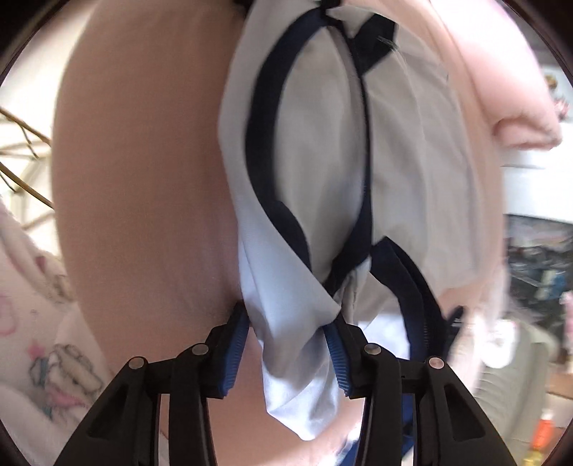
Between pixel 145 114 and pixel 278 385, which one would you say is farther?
pixel 278 385

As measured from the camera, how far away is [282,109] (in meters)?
0.101

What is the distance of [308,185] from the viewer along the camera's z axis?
11.8 cm

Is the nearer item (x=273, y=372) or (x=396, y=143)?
(x=273, y=372)

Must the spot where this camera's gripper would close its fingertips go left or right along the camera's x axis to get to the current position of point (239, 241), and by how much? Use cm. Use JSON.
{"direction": "left", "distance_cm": 2.4}

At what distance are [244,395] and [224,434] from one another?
0.137 feet

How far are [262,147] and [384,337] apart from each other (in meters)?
0.159

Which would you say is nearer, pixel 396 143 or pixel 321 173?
pixel 321 173

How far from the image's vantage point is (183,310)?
0.316 ft

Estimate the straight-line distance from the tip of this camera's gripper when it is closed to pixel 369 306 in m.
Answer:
0.064

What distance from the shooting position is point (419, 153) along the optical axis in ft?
0.513

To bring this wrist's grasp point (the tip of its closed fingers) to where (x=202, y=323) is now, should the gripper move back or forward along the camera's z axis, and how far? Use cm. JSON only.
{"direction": "back", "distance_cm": 2.8}

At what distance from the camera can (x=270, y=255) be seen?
0.332ft

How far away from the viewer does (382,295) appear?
0.154 m

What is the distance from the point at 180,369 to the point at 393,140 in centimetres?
19.8

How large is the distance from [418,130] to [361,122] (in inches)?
3.03

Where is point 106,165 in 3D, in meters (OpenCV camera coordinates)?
(-0.081, -0.038, 0.070)

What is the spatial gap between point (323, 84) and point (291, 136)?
0.046 metres

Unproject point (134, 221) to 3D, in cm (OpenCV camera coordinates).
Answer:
(-6.7, -1.3, 8.1)

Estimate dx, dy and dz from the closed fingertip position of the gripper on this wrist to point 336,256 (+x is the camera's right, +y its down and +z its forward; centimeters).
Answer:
(2.9, -3.3, 0.2)

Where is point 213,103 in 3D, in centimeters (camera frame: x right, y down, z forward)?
(-3.6, -7.3, 9.0)

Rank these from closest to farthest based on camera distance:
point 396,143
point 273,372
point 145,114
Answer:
point 145,114, point 273,372, point 396,143

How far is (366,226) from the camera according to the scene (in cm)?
13.4

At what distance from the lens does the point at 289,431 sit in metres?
0.143

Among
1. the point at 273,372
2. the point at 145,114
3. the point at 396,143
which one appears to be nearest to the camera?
the point at 145,114

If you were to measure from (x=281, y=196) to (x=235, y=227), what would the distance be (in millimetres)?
28

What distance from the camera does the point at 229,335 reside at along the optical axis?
0.091 metres
